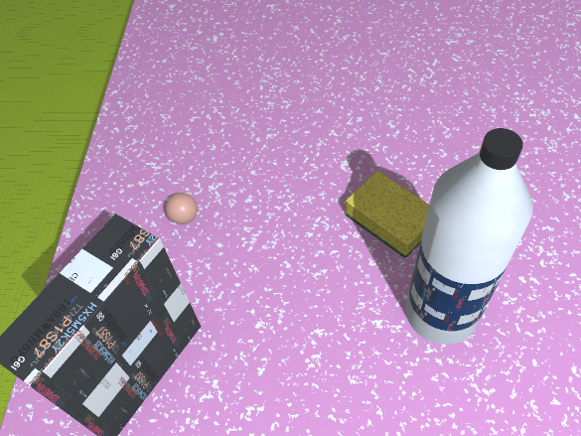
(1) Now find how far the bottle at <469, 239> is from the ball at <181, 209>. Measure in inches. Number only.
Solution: 16.0
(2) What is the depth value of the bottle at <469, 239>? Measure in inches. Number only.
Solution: 19.9
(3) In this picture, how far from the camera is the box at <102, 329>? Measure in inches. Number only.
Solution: 21.2
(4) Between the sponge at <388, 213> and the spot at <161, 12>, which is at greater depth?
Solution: spot at <161, 12>
